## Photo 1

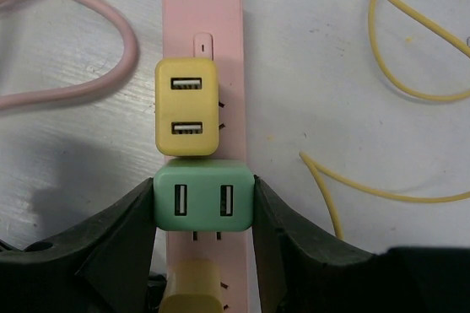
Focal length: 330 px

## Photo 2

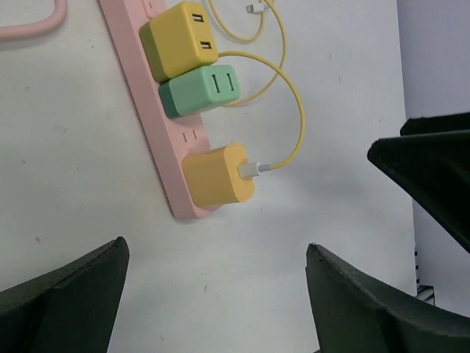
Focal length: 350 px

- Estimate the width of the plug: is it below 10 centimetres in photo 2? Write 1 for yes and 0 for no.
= 1
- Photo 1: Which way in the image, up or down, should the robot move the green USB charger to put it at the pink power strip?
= up
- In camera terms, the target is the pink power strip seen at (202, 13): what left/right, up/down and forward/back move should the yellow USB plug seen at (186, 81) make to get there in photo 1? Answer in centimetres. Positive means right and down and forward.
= (0.4, -4.5, 4.8)
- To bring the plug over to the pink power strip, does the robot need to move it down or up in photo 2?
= down
